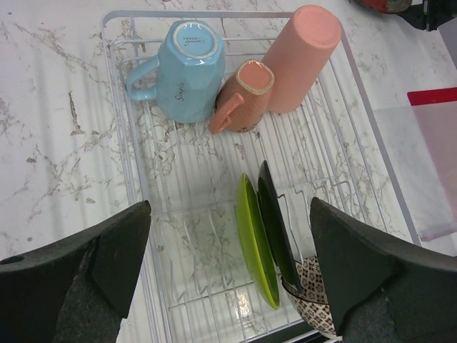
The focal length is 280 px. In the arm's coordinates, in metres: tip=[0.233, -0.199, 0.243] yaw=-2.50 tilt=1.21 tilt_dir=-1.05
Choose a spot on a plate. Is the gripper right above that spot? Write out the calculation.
Plate: pixel (251, 230)
Where the gripper would land: (181, 239)
Offset right in the picture ≈ 0.047 m
Offset up in the picture ≈ -0.002 m
Picture right, in the arm's axes = (cos(yaw), sin(yaw)) = (cos(-2.50), sin(-2.50)) = (-0.801, -0.598)
Picture up, in the arm's axes = (-sin(yaw), cos(yaw)) = (0.598, -0.801)
Move = offset right · picture right + offset up · picture up = 0.047 · (-0.801, -0.598) + (-0.002) · (0.598, -0.801) = (-0.039, -0.027) m
New position = tip + move = (0.233, -0.199) + (-0.039, -0.027) = (0.194, -0.226) m
Distance to move = √((-0.039)² + (-0.027)²) = 0.047 m
Lined up (within 0.02 m)? 0.047 ≥ 0.02, so no
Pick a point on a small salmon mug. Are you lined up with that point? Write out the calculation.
Small salmon mug: pixel (243, 98)
Where the gripper would land: (181, 239)
Offset right in the picture ≈ 0.054 m
Offset up in the picture ≈ 0.154 m
Picture right, in the arm's axes = (cos(yaw), sin(yaw)) = (cos(-2.50), sin(-2.50)) = (-0.801, -0.598)
Picture up, in the arm's axes = (-sin(yaw), cos(yaw)) = (0.598, -0.801)
Move = offset right · picture right + offset up · picture up = 0.054 · (-0.801, -0.598) + 0.154 · (0.598, -0.801) = (0.049, -0.156) m
New position = tip + move = (0.233, -0.199) + (0.049, -0.156) = (0.282, -0.355) m
Distance to move = √(0.049² + (-0.156)²) = 0.164 m
Lined up (within 0.02 m)? 0.164 ≥ 0.02, so no
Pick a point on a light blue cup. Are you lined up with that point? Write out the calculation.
Light blue cup: pixel (189, 61)
Where the gripper would land: (181, 239)
Offset right in the picture ≈ -0.014 m (measured parallel to the ground, though from here the point appears right of the landing spot)
Offset up in the picture ≈ 0.167 m
Picture right, in the arm's axes = (cos(yaw), sin(yaw)) = (cos(-2.50), sin(-2.50)) = (-0.801, -0.598)
Picture up, in the arm's axes = (-sin(yaw), cos(yaw)) = (0.598, -0.801)
Move = offset right · picture right + offset up · picture up = -0.014 · (-0.801, -0.598) + 0.167 · (0.598, -0.801) = (0.111, -0.125) m
New position = tip + move = (0.233, -0.199) + (0.111, -0.125) = (0.344, -0.324) m
Distance to move = √(0.111² + (-0.125)²) = 0.167 m
Lined up (within 0.02 m)? 0.167 ≥ 0.02, so no
